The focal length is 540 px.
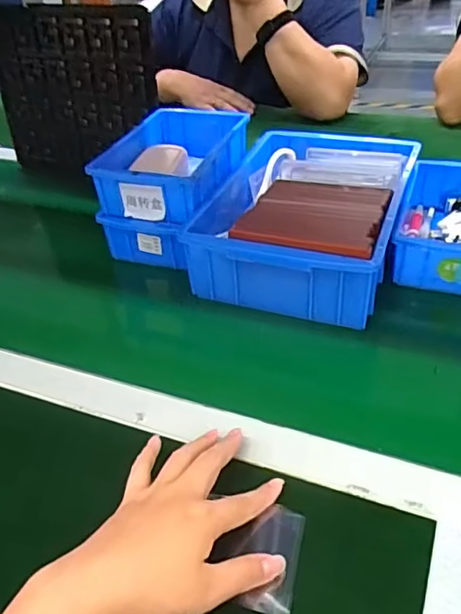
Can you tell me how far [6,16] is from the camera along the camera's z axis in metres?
0.796

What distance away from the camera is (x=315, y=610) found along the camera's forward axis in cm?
33.9

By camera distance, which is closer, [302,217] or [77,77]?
[302,217]

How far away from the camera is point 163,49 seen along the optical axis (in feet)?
3.679

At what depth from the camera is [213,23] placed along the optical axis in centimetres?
107.8

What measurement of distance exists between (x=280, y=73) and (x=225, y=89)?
0.477ft

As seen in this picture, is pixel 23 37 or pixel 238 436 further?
pixel 23 37

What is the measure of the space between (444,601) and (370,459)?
108 millimetres

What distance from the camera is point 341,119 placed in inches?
38.98

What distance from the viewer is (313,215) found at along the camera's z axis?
1.920 feet

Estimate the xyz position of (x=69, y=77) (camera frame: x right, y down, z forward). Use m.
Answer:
(-0.237, -0.336, 0.787)

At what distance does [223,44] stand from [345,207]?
26.47 inches

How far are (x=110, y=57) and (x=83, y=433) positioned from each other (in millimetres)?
520

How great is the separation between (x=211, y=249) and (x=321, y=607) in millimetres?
336

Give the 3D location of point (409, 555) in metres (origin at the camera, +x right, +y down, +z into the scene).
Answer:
(0.118, 0.163, 0.362)

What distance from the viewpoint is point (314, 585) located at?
350 mm

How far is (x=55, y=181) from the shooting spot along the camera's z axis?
2.976ft

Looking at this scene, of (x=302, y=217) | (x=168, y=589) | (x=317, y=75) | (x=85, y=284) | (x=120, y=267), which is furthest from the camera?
(x=85, y=284)

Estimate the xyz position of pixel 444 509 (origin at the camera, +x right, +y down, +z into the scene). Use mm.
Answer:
(149, 141, 383)

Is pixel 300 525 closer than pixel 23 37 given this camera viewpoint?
Yes

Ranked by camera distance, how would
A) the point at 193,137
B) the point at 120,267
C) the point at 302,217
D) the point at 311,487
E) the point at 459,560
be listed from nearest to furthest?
the point at 459,560 < the point at 311,487 < the point at 302,217 < the point at 120,267 < the point at 193,137

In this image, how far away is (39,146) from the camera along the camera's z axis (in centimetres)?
88.9

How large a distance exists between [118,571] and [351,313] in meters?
0.328
